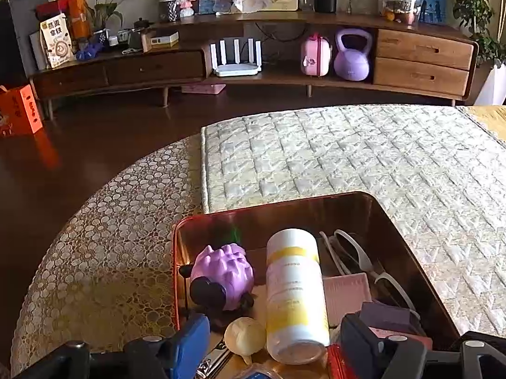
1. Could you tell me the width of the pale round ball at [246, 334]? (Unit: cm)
3.0cm
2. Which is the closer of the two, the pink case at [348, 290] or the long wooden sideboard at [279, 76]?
The pink case
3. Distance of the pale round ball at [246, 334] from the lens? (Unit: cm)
25.0cm
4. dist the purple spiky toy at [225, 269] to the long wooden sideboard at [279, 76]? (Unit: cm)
164.6cm
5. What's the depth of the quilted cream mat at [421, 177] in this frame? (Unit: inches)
17.8in
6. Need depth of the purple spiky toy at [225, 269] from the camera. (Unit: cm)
27.1cm
